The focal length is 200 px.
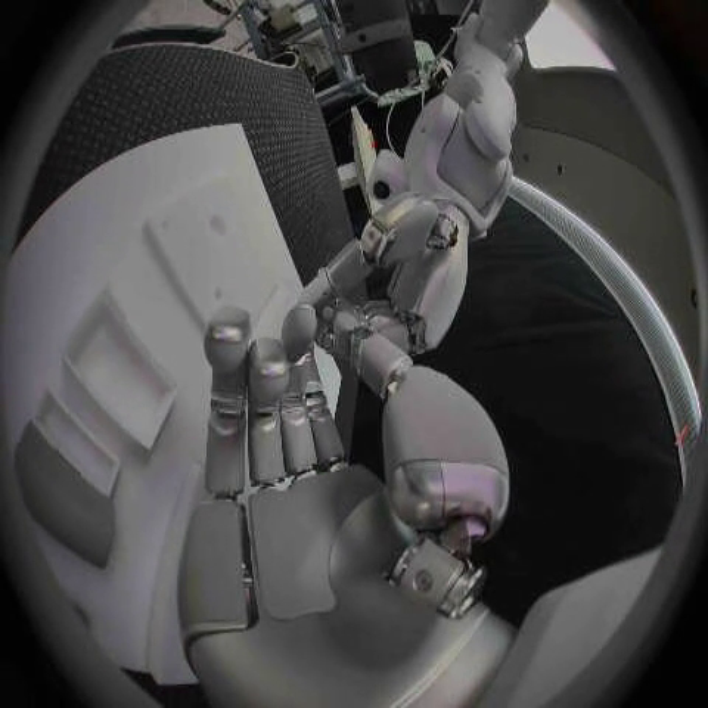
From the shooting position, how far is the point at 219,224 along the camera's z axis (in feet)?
0.455

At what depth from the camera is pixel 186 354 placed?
117 mm

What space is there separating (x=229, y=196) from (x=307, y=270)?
0.556 feet

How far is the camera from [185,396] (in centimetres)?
11.3

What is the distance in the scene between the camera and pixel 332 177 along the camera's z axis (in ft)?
1.444

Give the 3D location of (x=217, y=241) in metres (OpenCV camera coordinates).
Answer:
(-0.114, -0.078, 0.138)

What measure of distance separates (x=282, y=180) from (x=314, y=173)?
0.469ft

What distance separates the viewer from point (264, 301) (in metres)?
0.202

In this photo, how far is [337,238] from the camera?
447mm

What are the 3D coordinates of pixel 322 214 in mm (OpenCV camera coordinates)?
(-55, -232, 370)

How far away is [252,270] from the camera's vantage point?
0.604 feet

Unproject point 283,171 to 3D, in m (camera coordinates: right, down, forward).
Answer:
(-0.099, -0.222, 0.242)

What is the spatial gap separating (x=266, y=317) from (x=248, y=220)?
88 millimetres

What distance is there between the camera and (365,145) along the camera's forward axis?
87.2 centimetres

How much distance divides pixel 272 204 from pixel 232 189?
0.075 m

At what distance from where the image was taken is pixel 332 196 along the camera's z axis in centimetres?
43.5

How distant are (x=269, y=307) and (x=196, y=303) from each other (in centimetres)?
9.4

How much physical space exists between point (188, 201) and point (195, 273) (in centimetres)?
5.0
